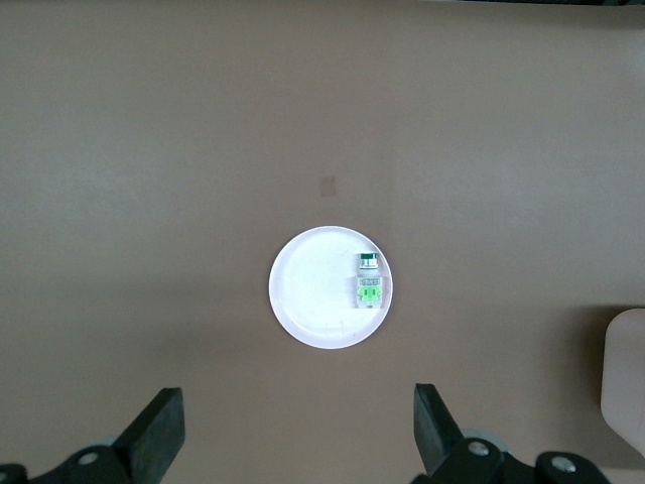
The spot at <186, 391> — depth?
The depth is 0.611 m.
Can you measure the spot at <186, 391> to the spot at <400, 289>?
About 0.371 m, straight-line.
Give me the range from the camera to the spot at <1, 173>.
I'd say 0.596 m.
